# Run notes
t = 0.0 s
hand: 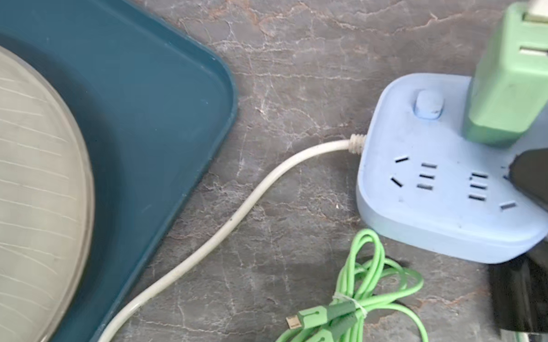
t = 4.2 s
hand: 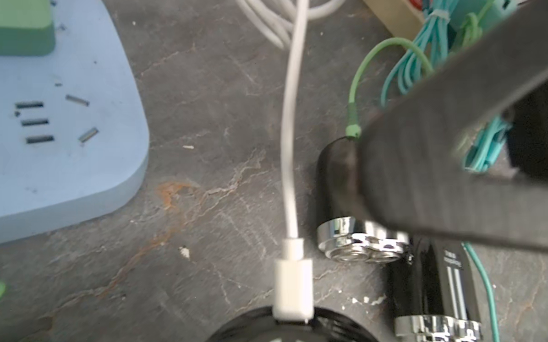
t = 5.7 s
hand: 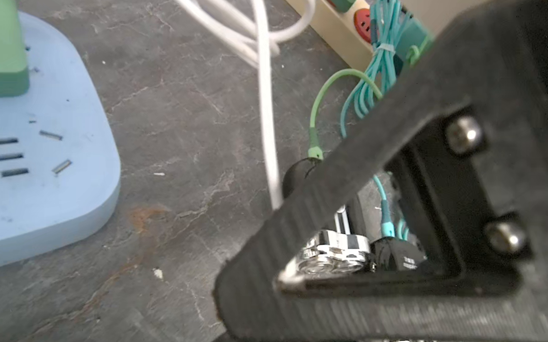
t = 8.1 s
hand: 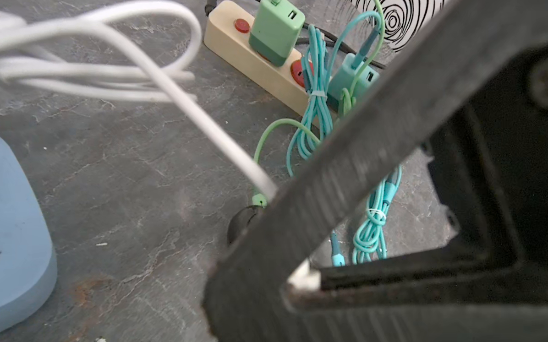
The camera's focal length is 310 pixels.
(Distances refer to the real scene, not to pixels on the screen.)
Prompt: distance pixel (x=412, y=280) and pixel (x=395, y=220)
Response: about 11.2 in

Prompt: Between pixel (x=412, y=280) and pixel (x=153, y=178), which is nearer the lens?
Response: pixel (x=412, y=280)

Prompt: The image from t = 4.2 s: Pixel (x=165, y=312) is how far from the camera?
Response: about 5.2 in

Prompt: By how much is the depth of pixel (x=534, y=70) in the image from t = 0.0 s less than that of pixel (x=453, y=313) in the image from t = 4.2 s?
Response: 1.6 in

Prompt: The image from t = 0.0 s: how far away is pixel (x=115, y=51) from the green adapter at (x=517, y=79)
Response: about 8.9 in

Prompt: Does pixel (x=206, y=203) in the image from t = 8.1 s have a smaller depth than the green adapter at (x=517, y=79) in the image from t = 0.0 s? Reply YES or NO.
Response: NO

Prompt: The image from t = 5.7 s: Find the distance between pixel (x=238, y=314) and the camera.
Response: about 2.7 in

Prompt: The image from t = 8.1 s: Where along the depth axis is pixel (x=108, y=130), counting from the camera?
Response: about 9.3 in

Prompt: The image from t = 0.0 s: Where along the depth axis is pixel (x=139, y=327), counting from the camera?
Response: about 6.9 in

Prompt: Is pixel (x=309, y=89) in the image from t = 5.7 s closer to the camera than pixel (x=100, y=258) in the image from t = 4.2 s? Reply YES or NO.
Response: NO

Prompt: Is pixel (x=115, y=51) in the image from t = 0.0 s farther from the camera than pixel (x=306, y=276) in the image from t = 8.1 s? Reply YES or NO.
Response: YES

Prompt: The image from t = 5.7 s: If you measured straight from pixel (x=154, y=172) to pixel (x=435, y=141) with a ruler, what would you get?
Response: about 5.9 in

